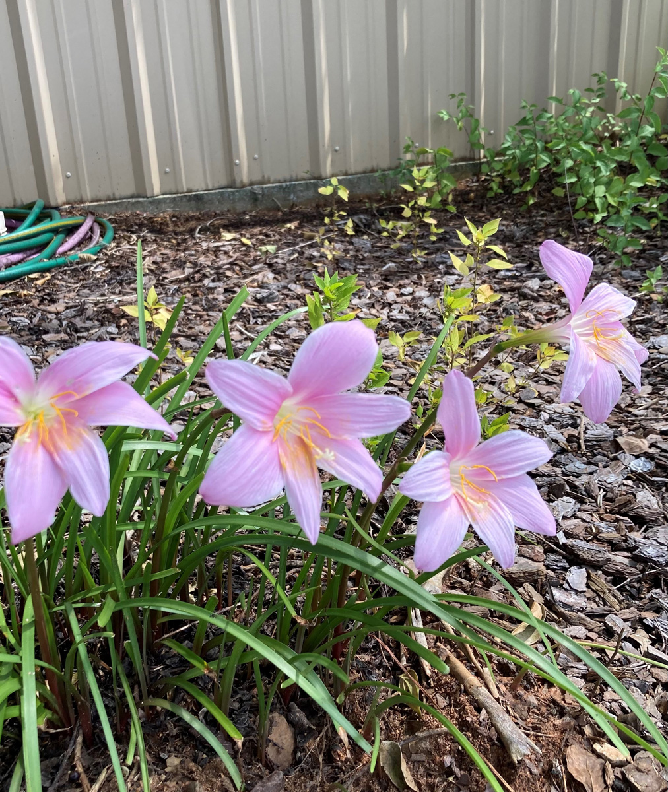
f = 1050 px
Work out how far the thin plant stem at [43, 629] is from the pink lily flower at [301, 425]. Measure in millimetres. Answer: roughly 138 millimetres
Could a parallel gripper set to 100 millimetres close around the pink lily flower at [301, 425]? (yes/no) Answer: yes
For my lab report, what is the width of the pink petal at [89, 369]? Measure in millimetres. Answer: roughly 16 millimetres
